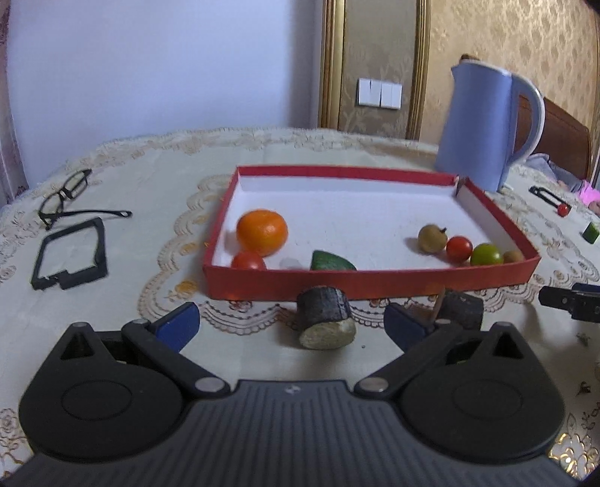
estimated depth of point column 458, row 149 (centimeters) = 41.8
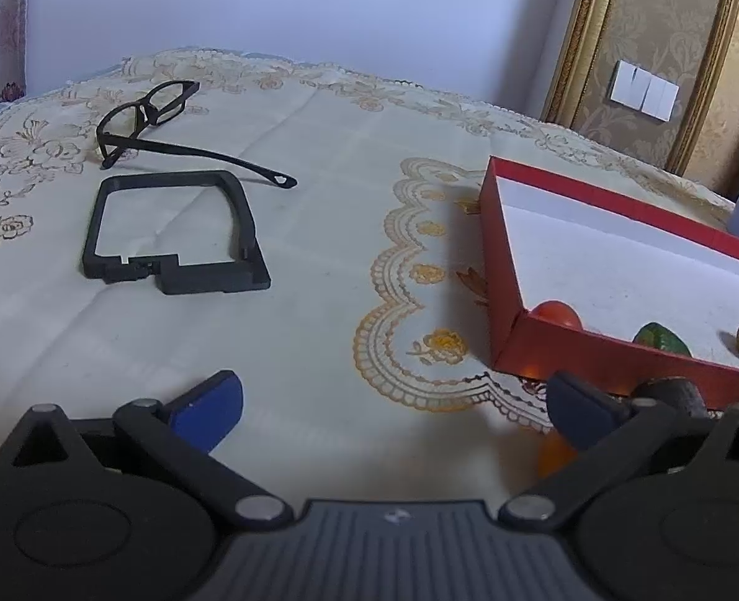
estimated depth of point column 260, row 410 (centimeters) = 15.8
